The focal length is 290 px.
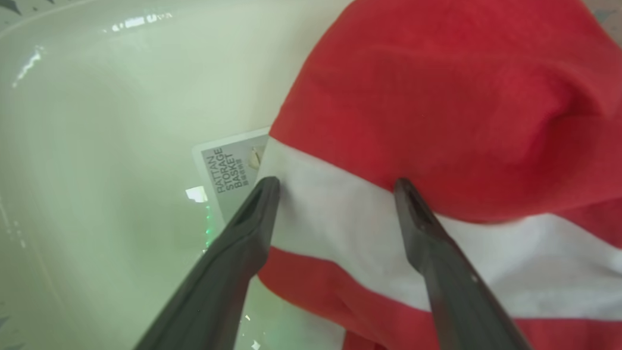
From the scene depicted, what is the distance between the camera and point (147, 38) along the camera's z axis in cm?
12.7

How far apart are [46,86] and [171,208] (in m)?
0.071

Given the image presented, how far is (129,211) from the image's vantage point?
136mm

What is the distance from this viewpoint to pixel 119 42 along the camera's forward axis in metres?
0.125

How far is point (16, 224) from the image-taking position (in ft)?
0.396

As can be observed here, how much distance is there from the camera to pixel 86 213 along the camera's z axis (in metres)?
0.133

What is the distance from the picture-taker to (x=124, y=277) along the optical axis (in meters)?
0.139

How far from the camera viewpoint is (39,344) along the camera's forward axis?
0.115 meters

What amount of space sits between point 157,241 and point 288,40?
0.114 meters

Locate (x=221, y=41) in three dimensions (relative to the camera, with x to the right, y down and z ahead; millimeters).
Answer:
(-40, -60, 132)

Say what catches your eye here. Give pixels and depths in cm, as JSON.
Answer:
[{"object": "cream perforated plastic basket", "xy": [71, 127], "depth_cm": 12.7}]

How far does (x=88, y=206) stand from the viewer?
0.133m

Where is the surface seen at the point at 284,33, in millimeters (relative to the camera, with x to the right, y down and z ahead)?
(-12, -67, 137)

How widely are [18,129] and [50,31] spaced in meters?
0.042

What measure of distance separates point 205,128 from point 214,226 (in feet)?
0.154
